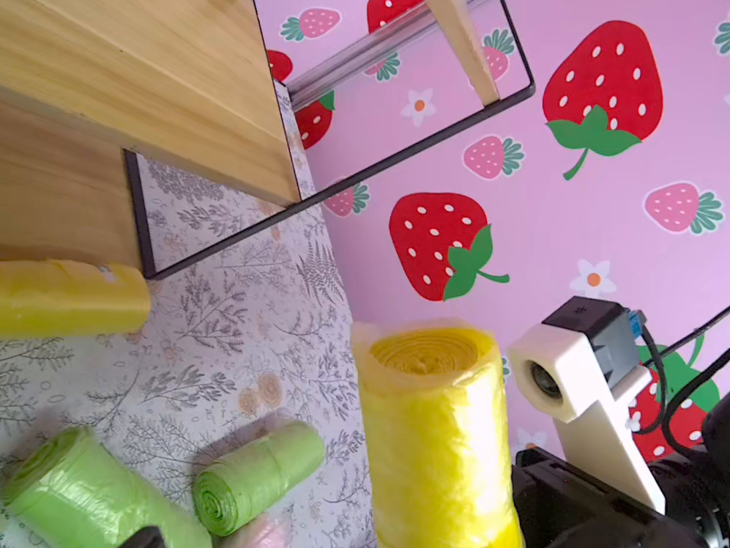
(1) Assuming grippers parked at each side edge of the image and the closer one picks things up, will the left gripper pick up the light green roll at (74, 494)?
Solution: yes
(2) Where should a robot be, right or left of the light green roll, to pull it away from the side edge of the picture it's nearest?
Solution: right
